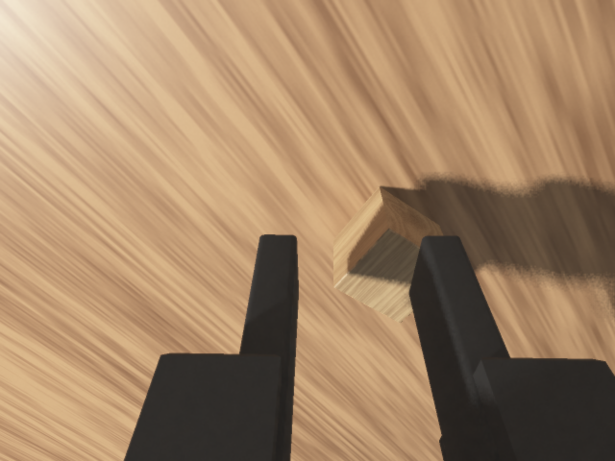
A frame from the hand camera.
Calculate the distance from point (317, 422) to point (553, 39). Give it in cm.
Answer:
~19.3 centimetres
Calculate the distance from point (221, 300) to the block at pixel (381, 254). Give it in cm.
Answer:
~7.8 centimetres
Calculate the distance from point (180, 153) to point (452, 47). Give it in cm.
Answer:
~8.7 centimetres
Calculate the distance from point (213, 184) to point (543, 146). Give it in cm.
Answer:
~10.5 centimetres
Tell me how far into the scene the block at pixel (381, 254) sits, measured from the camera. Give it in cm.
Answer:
It's 11.0 centimetres away.
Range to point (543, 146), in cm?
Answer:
I'd estimate 11.8 centimetres.
